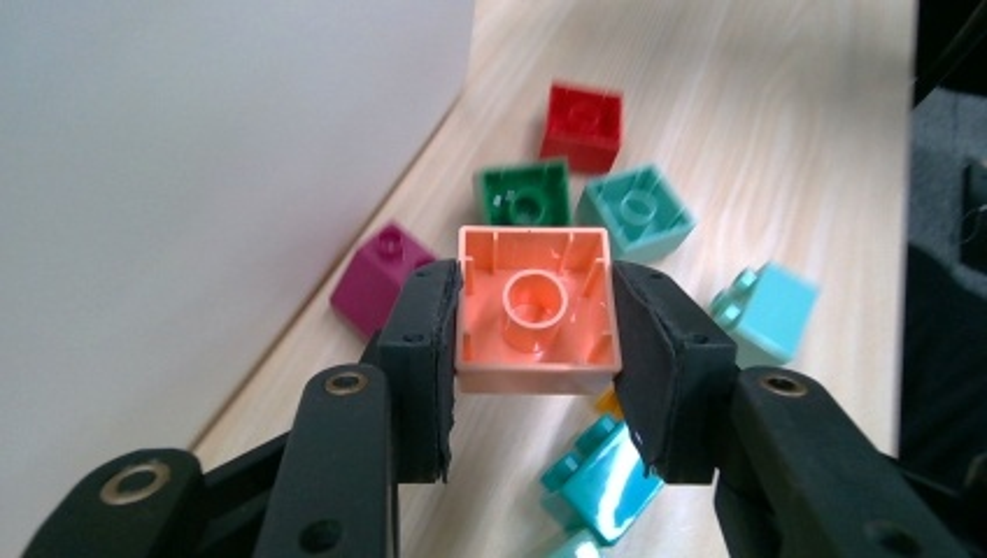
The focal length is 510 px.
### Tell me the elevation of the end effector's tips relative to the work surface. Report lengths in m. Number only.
0.070

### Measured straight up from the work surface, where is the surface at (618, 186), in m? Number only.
0.020

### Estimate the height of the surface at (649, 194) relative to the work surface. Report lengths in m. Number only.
0.017

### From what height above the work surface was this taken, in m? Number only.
0.172

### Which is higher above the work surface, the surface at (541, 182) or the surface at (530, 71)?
surface at (541, 182)

